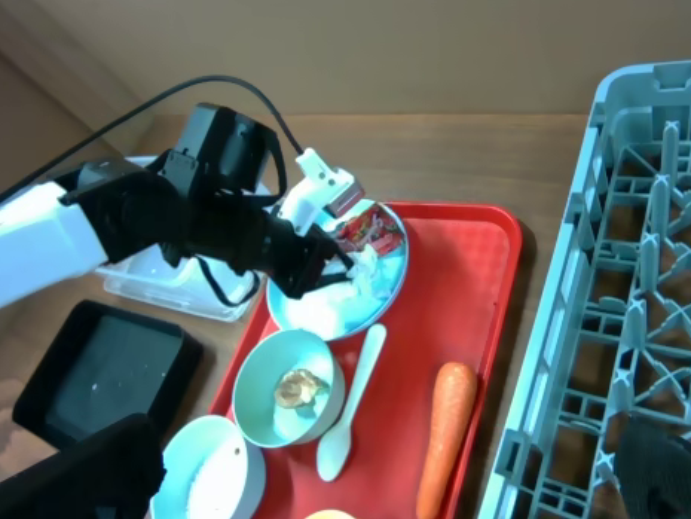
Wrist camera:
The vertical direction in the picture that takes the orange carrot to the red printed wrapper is up.
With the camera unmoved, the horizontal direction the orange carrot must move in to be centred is left.
